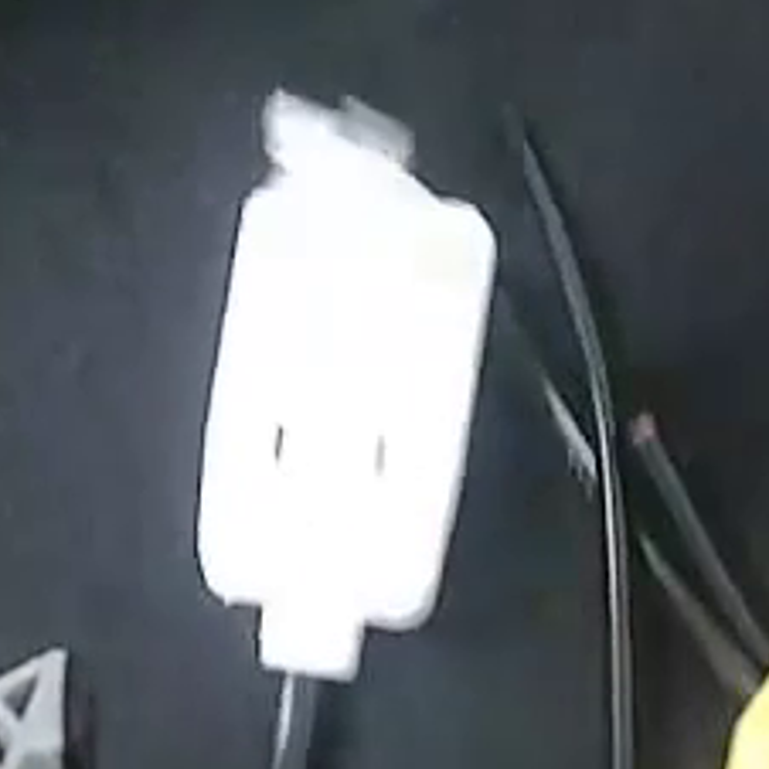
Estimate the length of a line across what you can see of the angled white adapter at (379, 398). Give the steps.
Physical size: about 2.8 cm
Opposite edges: (214, 371), (469, 414)
Size in the image = sqrt((469 - 214)^2 + (414 - 371)^2) = 259 px
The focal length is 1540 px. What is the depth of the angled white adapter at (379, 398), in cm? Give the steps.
Depth = focal length * physical size / size in the image = 1540 * 2.8 / 259 = 16.6 cm
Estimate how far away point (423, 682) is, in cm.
18.1
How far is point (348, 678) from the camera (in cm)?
18.1
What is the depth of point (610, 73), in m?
0.186
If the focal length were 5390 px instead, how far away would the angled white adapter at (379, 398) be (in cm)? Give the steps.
Depth = focal length * physical size / size in the image = 5390 * 2.8 / 259 = 58.3 cm
